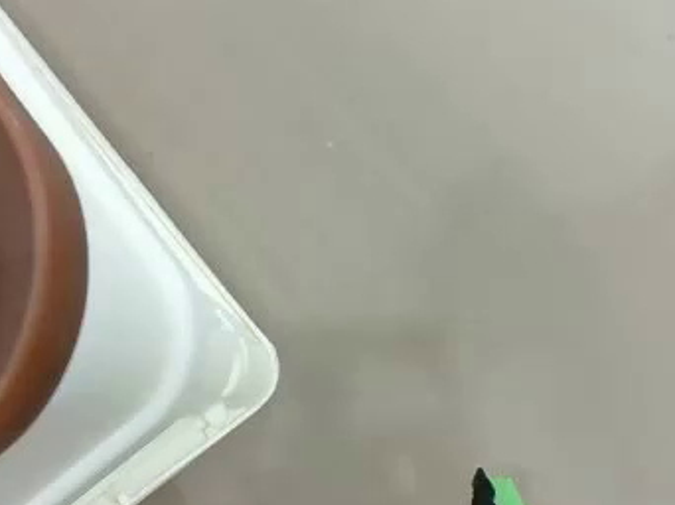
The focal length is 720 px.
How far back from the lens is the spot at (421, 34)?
~0.271m
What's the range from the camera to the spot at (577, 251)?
~0.254m
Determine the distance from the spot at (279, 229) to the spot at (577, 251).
~0.109m
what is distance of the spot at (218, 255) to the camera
~0.255m
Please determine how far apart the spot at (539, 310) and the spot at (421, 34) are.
~0.114m
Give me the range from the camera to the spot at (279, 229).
~0.257m
